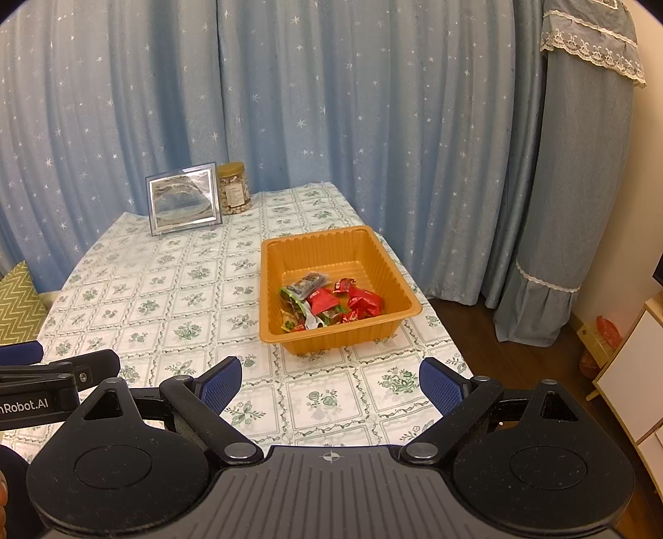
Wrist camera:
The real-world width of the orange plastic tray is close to 21.3 centimetres.
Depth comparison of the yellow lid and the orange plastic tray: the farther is the yellow lid.
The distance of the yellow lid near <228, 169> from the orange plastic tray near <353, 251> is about 46.7 centimetres.
